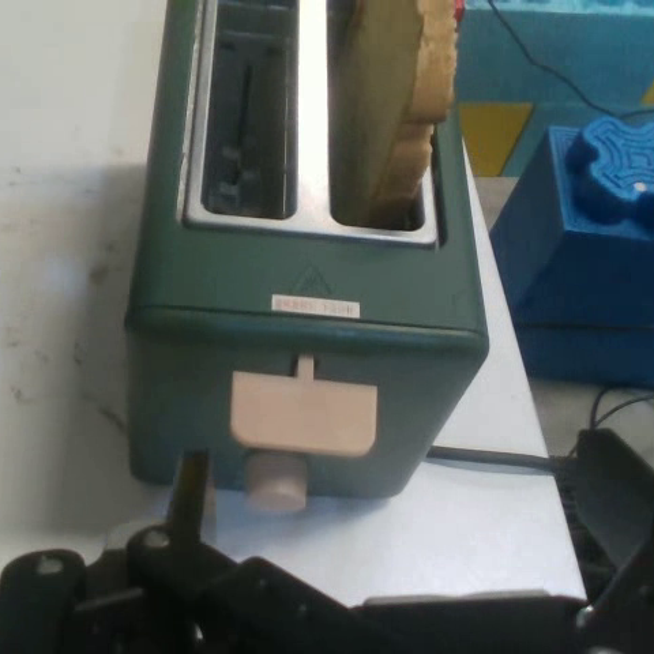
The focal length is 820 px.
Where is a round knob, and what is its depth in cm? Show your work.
Position in the image: (275, 481)
Edges: (245, 482), (307, 482)
Apparent span = 307 - 245 = 62 px
Real span: about 2.4 cm
Distance = focal length * real span / apparent span = 820 * 2.4 / 62 = 31.7 cm
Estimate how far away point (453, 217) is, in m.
0.308
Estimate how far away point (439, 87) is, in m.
0.285
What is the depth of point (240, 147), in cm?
43.0
